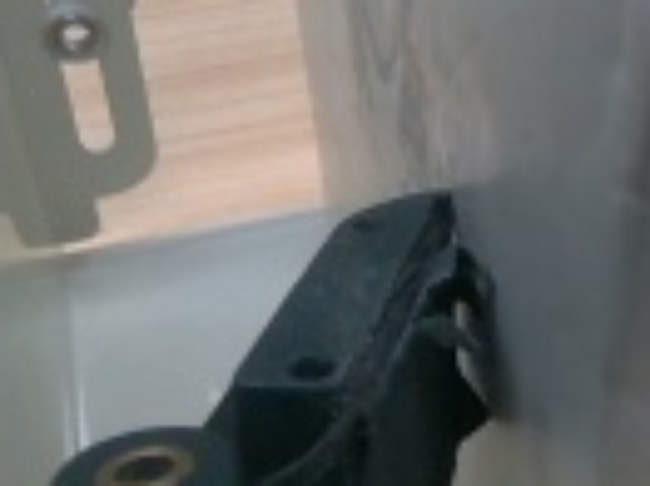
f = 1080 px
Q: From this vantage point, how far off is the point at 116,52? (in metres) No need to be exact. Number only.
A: 0.22
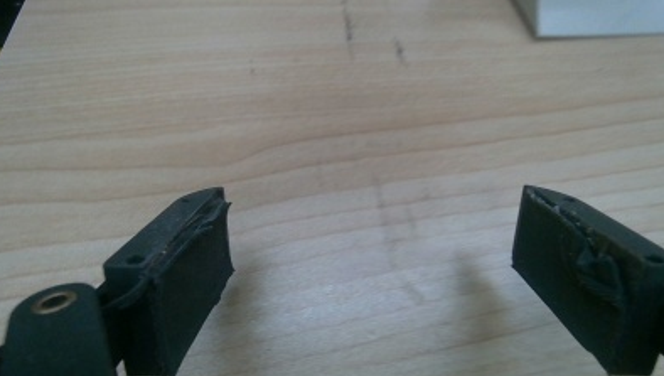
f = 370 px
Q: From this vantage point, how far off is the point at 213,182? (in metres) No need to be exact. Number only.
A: 0.13
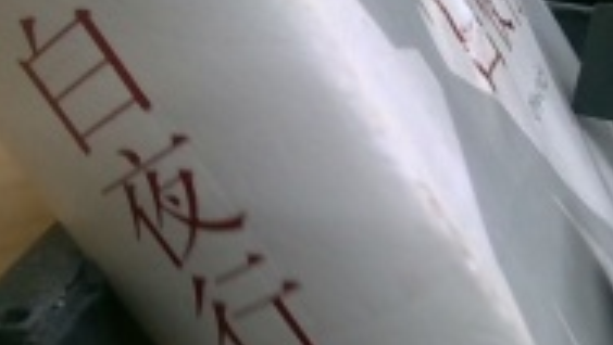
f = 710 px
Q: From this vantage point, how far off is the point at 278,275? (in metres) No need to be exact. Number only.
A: 0.07
